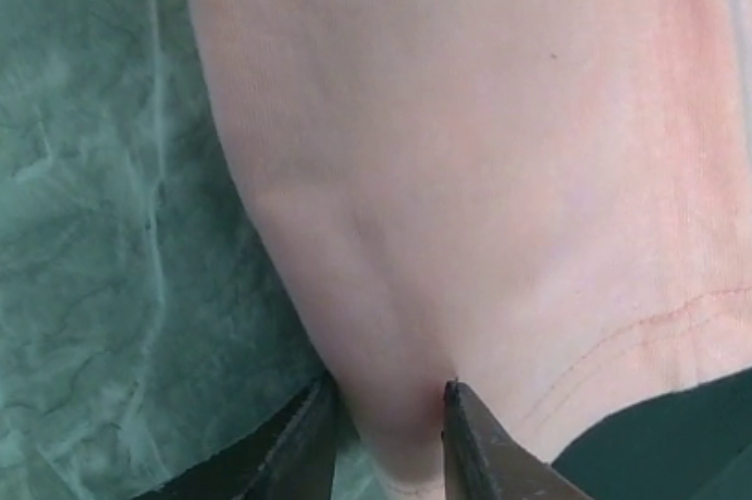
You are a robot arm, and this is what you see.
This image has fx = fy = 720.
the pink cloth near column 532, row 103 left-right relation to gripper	Right.
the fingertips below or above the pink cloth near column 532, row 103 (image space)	Below.
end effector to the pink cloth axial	5 centimeters.
